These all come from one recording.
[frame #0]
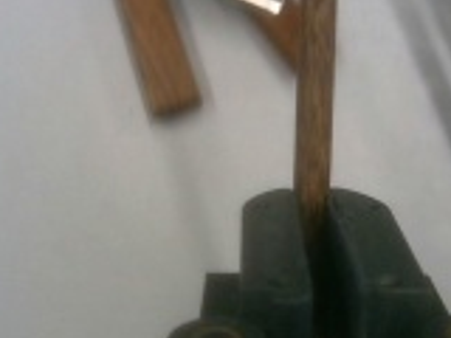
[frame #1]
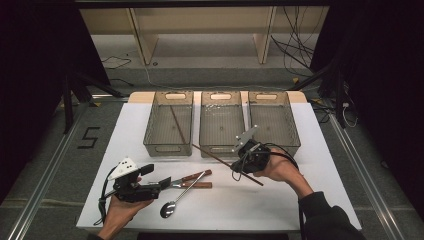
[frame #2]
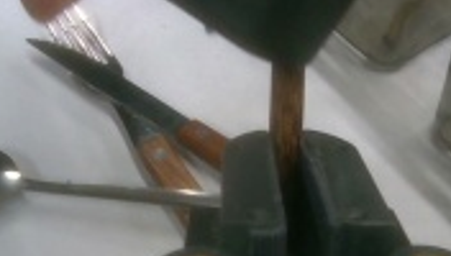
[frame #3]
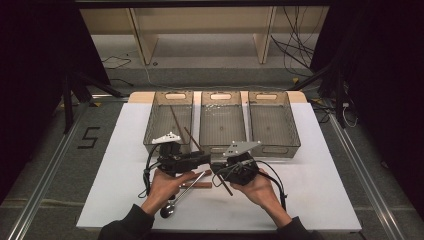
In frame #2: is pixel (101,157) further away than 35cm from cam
Nope
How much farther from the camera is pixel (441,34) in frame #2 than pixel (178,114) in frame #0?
6cm
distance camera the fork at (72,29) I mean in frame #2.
Approx. 31cm
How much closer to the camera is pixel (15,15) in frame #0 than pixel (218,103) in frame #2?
5cm
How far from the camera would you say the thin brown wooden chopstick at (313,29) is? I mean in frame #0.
Approx. 8cm
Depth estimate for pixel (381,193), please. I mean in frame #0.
Approx. 19cm
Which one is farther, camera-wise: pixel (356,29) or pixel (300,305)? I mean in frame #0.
Pixel (356,29)
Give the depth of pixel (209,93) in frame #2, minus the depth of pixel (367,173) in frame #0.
8cm
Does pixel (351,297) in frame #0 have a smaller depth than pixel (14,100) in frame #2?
Yep
